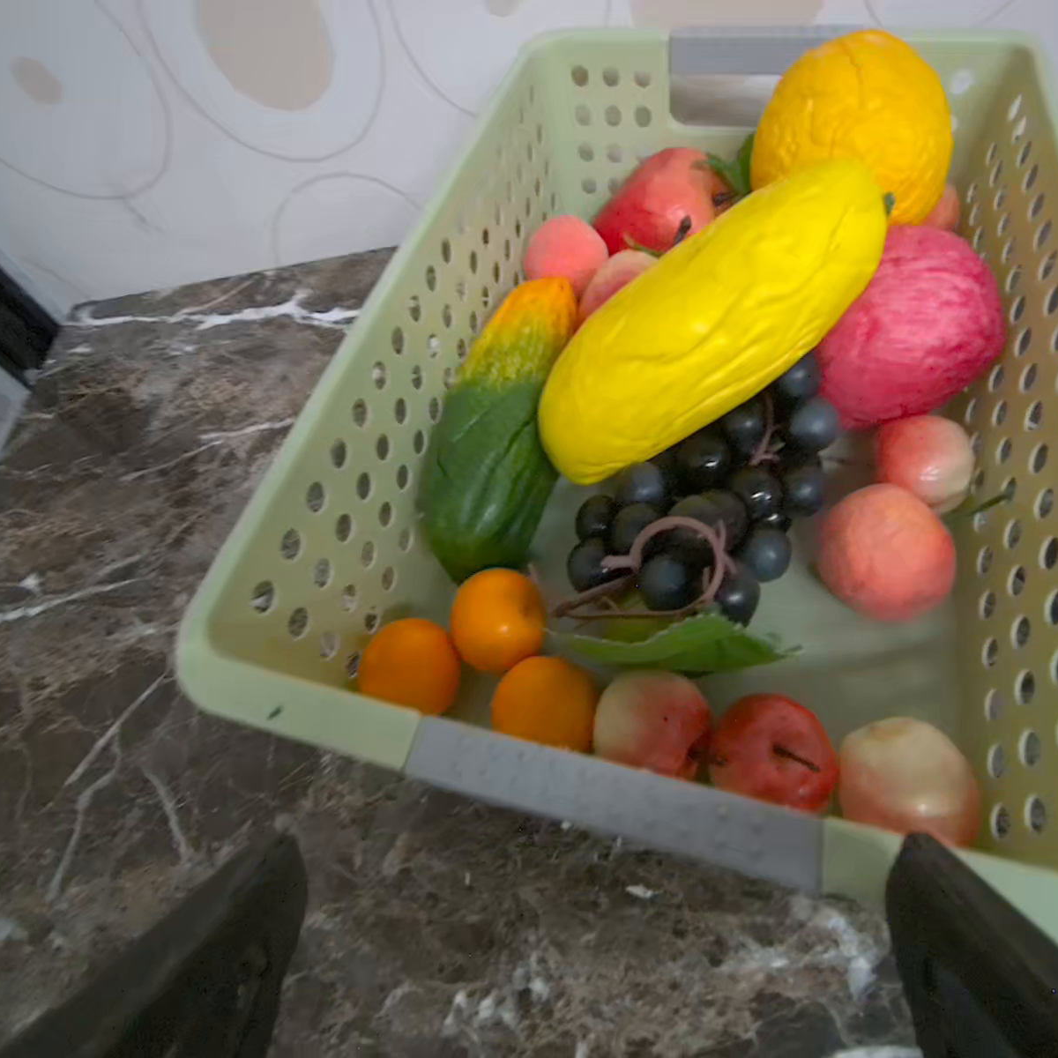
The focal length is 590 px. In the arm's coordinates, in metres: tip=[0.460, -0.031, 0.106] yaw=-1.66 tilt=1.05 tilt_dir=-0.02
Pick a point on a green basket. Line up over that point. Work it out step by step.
Green basket: at (1057, 459)
Going straight down, the gripper lands at: (626, 904)
Error right in the picture ≈ 0.124 m
Error up in the picture ≈ 0.092 m
Picture right, in the arm's axes = (cos(yaw), sin(yaw)) = (cos(-1.66), sin(-1.66)) = (-0.089, -0.996)
Picture up, in the arm's axes = (-sin(yaw), cos(yaw)) = (0.996, -0.089)
Move = error right * picture right + error up * picture up = 0.124 * (-0.089, -0.996) + 0.092 * (0.996, -0.089) = (0.081, -0.132) m
Goal = tip + move = (0.460, -0.031) + (0.081, -0.132) = (0.541, -0.163) m
Distance to move = sqrt(0.081^2 + (-0.132)^2) = 0.155 m
Lined up to begin with (within 0.02 m)? 0.155 >= 0.02, so no
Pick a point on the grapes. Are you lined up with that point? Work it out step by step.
Grapes: at (700, 512)
Going straight down, the gripper lands at: (626, 904)
Error right in the picture ≈ 0.029 m
Error up in the picture ≈ 0.090 m
Picture right, in the arm's axes = (cos(yaw), sin(yaw)) = (cos(-1.66), sin(-1.66)) = (-0.089, -0.996)
Picture up, in the arm's axes = (-sin(yaw), cos(yaw)) = (0.996, -0.089)
Move = error right * picture right + error up * picture up = 0.029 * (-0.089, -0.996) + 0.090 * (0.996, -0.089) = (0.087, -0.037) m
Goal = tip + move = (0.460, -0.031) + (0.087, -0.037) = (0.547, -0.068) m
Distance to move = sqrt(0.087^2 + (-0.037)^2) = 0.095 m
Lined up (within 0.02 m)? 0.095 >= 0.02, so no
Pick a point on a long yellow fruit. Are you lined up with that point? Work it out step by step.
Long yellow fruit: at (709, 320)
Going straight down, the gripper lands at: (626, 904)
Error right in the picture ≈ 0.034 m
Error up in the picture ≈ 0.134 m
Picture right, in the arm's axes = (cos(yaw), sin(yaw)) = (cos(-1.66), sin(-1.66)) = (-0.089, -0.996)
Picture up, in the arm's axes = (-sin(yaw), cos(yaw)) = (0.996, -0.089)
Move = error right * picture right + error up * picture up = 0.034 * (-0.089, -0.996) + 0.134 * (0.996, -0.089) = (0.130, -0.046) m
Goal = tip + move = (0.460, -0.031) + (0.130, -0.046) = (0.590, -0.077) m
Distance to move = sqrt(0.130^2 + (-0.046)^2) = 0.138 m
Lined up (within 0.02 m)? 0.138 >= 0.02, so no
